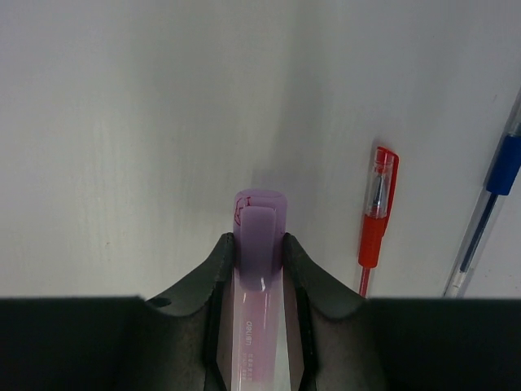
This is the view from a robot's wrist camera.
To line up with the capped red pen seen at column 375, row 218, the gripper must shift right.
From the fingertips, the distance to the pale pink pen seen at column 260, row 224 comes to 1.6 cm.
Aligning the TCP with the blue pen seen at column 491, row 195 requires a shift to the right.
Along where the gripper points, the separation between its tips and the capped red pen seen at column 375, row 218 is 1.6 cm.
The blue pen seen at column 491, row 195 is at a depth of 16.9 cm.
